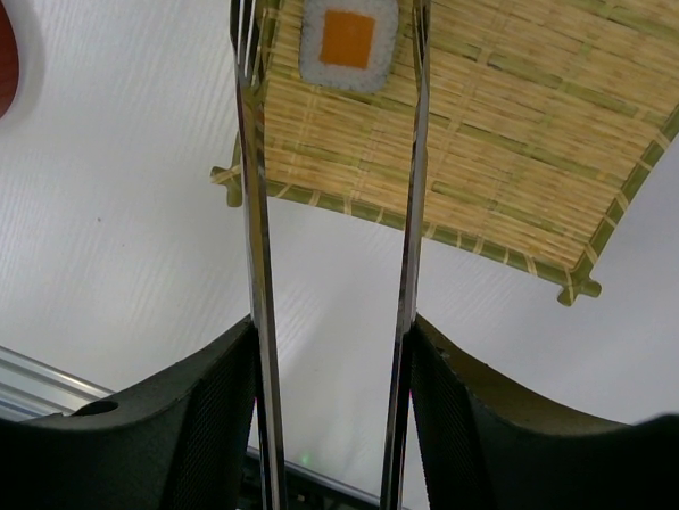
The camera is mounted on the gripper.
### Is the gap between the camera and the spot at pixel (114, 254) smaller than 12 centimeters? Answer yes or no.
No.

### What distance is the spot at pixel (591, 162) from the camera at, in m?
About 0.232 meters.

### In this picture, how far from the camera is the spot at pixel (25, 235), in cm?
About 28.8 centimeters.

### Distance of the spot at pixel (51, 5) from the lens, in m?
About 0.213 meters.

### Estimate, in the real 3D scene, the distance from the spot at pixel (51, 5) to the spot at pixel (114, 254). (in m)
About 0.143 meters.

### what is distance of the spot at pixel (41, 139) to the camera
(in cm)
About 25.2 centimeters.

